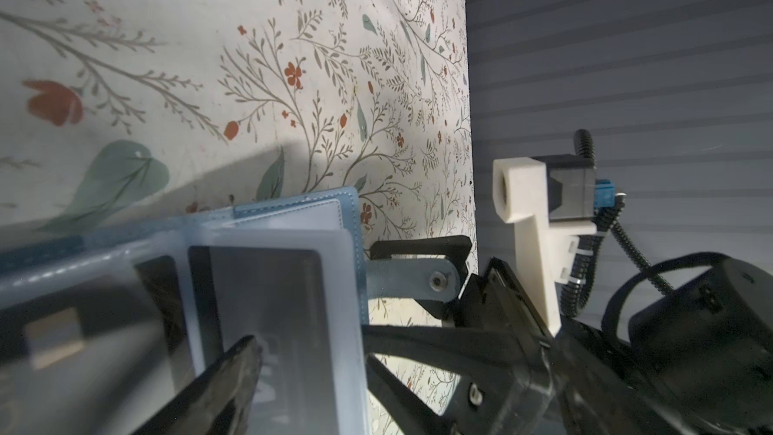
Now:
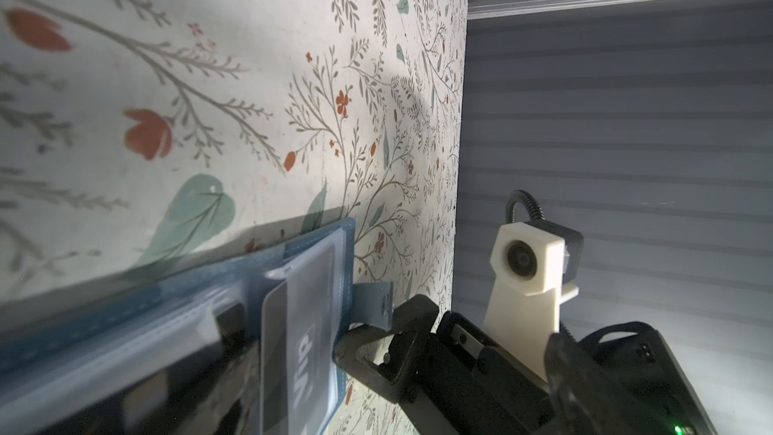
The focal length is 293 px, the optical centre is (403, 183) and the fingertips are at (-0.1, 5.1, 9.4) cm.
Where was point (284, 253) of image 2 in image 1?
[234, 217]
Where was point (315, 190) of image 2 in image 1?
[270, 159]
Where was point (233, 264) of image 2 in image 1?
[168, 222]
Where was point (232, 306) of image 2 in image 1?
[156, 257]
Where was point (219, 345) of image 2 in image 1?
[140, 290]
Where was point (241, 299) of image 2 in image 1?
[170, 252]
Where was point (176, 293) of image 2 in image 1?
[102, 244]
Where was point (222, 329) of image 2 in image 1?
[143, 275]
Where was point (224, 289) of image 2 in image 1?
[150, 243]
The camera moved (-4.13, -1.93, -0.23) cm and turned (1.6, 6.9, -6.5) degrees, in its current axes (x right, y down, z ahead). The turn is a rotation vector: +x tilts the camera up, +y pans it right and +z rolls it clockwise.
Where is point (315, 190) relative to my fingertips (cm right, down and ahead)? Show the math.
Match in image 1: (270, 159)
Lens distortion: small
Corrected for the turn = (270, 159) rotated by (-1.6, -6.9, 6.5) degrees = (229, 148)
Parallax in x = 229 - 315 = -86 px
Pixels from centre = 229 - 403 = -174 px
Depth = (focal length · move right - pixels from centre · move ahead) / parallax = (293 · (-4.13) - (-174) · (-0.23)) / (-86) = (-1210.09 - 40.02) / (-86) = -1250.11 / (-86) = 14.5 cm
Right of the camera = (x - centre x) · depth / focal length = (315 - 403) · 14.5 / 293 = -4.4 cm
Down from the camera = (y - centre y) · depth / focal length = (190 - 183) · 14.5 / 293 = 0.3 cm
Offset = (right, down, depth) - fingertips = (-4.4, 0.3, 14.5) - (-0.1, 5.1, 9.4) = (-4.3, -4.8, 5.1) cm
Between the fingers? no
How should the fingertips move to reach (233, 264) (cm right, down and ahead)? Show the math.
Match in image 1: (168, 222)
Lens distortion: small
Corrected for the turn = (168, 222) rotated by (-1.6, -6.9, 6.5) degrees = (99, 203)
Parallax in x = 99 - 233 = -134 px
Pixels from centre = 99 - 403 = -304 px
Depth = (focal length · move right - pixels from centre · move ahead) / parallax = (293 · (-4.13) - (-304) · (-0.23)) / (-134) = (-1210.09 - 69.92) / (-134) = -1280.01 / (-134) = 9.6 cm
Right of the camera ≈ -5.6 cm
Down from the camera ≈ 2.5 cm
Offset = (right, down, depth) - fingertips = (-5.6, 2.5, 9.6) - (-0.1, 5.1, 9.4) = (-5.5, -2.6, 0.2) cm
Between the fingers? no
